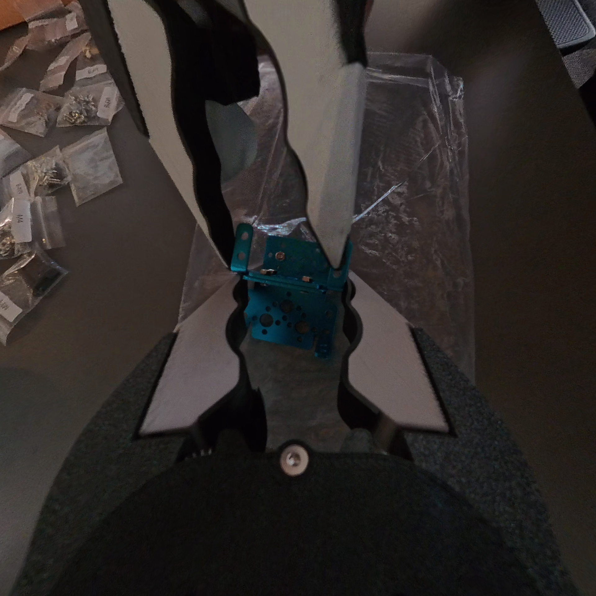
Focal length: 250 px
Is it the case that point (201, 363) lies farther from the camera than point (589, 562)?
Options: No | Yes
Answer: No
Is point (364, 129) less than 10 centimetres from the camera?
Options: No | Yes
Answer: No
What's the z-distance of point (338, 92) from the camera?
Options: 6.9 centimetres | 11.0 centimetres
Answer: 6.9 centimetres
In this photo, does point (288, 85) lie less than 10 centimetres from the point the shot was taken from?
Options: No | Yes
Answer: Yes
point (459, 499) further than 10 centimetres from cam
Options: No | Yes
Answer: No
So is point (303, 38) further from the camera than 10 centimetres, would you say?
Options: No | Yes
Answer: No
